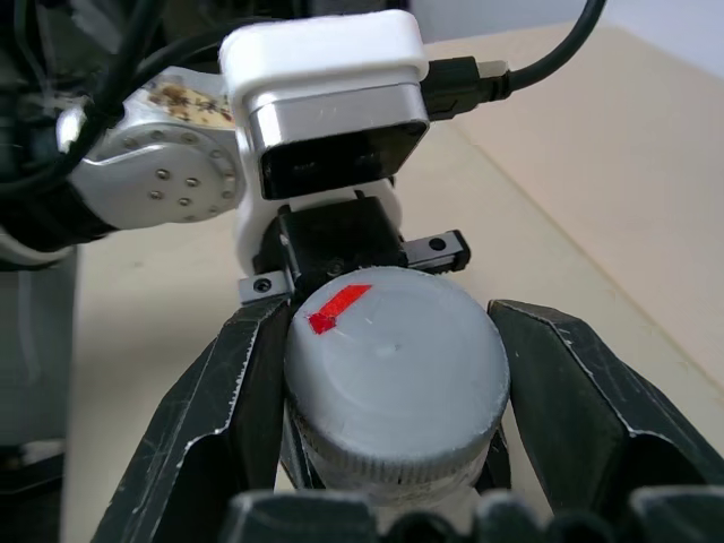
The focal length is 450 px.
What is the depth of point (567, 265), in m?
0.37
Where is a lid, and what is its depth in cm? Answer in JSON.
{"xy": [393, 372], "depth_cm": 8.7}
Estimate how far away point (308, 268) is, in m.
0.13
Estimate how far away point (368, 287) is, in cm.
10.3
